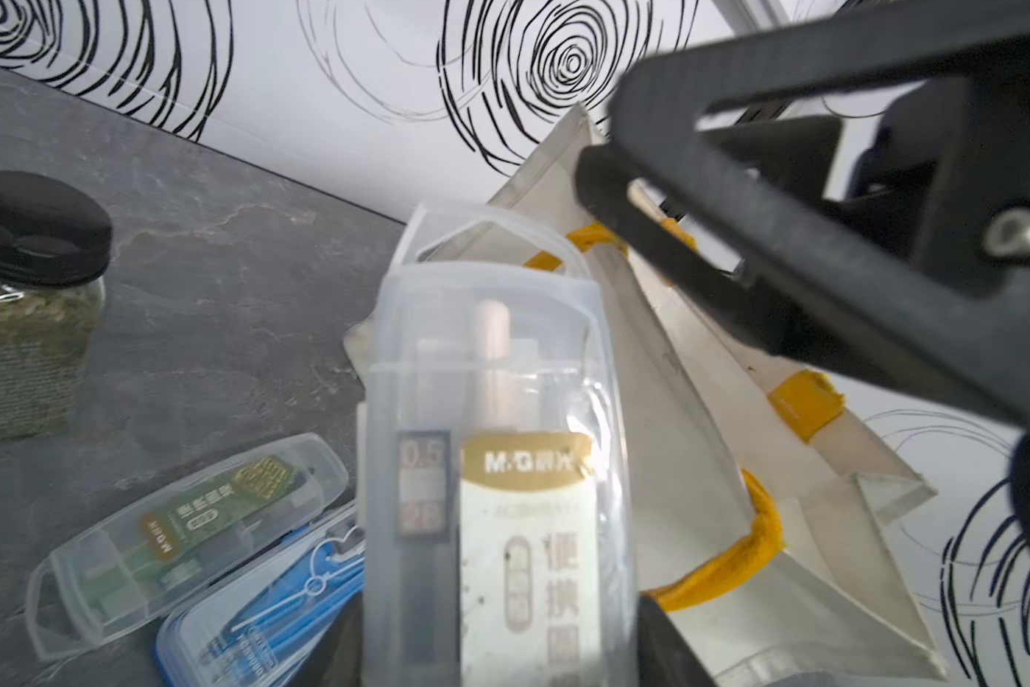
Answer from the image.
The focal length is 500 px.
* **width of the green-labelled case at <199, 534> in scene:** 4 cm
* **camera-to-green-labelled case at <199, 534> distance:** 22 cm
* **sensor-to-blue case at <261, 635> distance:** 21 cm
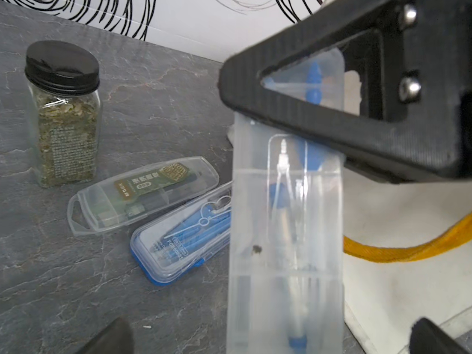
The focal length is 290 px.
* **camera-to-green-labelled case at <140, 192> distance:** 26 cm
* **sensor-to-herb jar at <63, 113> distance:** 20 cm
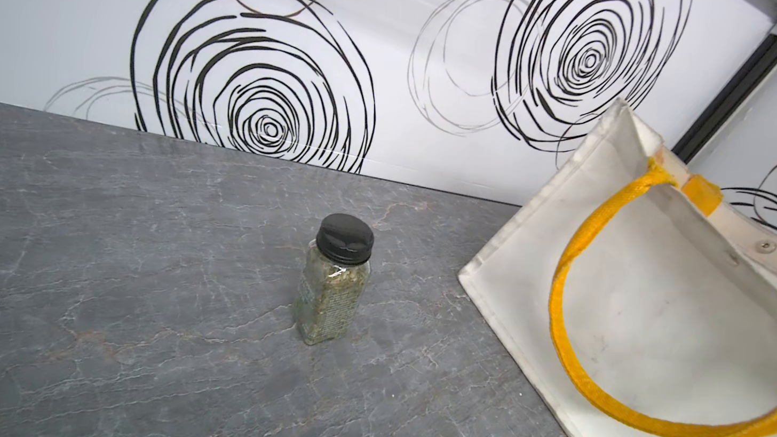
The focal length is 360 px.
* **camera-to-jar at <332, 293> distance:** 27 cm
* **sensor-to-table at <110, 265> distance:** 30 cm
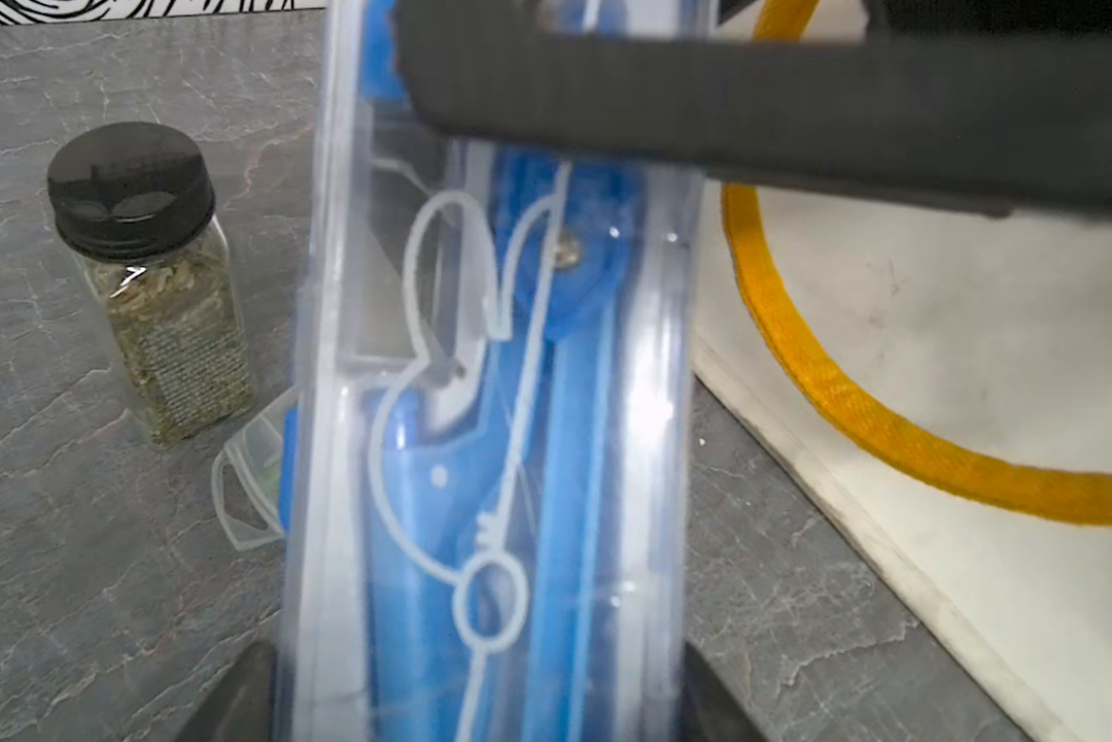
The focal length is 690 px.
* **camera-to-small jar at <154, 291> distance:** 20 cm
